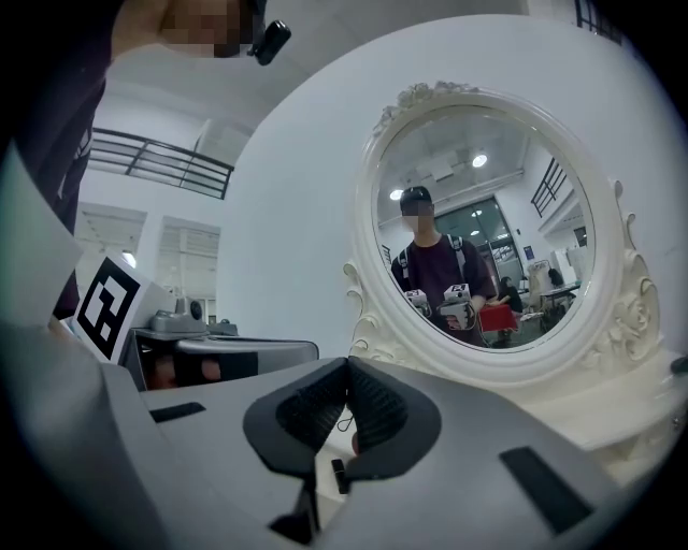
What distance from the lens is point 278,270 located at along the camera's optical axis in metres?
0.649

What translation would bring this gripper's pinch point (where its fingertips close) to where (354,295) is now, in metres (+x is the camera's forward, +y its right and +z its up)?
(0.255, 0.020, 0.014)

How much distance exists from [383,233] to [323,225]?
0.213 metres

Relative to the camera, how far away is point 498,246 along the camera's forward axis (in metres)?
0.243

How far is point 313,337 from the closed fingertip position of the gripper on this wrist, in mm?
420

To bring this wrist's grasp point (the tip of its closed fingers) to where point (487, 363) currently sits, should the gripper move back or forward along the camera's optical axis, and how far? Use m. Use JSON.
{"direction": "forward", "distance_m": 0.083}

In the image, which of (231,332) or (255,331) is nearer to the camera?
(231,332)

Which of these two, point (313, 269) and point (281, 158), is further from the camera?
point (281, 158)

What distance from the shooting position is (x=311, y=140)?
59.5cm

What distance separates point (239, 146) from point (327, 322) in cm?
375.0

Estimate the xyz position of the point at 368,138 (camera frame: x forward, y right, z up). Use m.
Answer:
(0.373, 0.056, 0.399)

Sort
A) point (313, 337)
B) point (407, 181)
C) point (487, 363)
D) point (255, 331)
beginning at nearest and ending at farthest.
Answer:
point (487, 363) < point (407, 181) < point (313, 337) < point (255, 331)

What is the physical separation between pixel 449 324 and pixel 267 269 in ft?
2.435

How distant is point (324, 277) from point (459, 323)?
363mm

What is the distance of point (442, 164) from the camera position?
11.99 inches

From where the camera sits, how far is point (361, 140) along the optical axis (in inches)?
16.05

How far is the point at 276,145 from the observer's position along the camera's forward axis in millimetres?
877

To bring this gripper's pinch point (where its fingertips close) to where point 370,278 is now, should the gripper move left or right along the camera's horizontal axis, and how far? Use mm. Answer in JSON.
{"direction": "right", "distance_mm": 52}

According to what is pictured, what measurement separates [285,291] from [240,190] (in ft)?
4.737

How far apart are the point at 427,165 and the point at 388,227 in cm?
18.4

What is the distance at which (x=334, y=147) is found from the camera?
1.585 feet

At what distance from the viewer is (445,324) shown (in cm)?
27.0

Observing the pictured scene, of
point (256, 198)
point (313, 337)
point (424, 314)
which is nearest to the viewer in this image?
point (424, 314)

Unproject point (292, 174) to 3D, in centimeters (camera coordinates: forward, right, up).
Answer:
(65.3, -25.5, 48.1)

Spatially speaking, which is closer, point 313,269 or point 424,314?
point 424,314

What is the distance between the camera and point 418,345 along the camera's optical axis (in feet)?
0.852

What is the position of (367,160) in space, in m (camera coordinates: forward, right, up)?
(0.366, 0.048, 0.307)
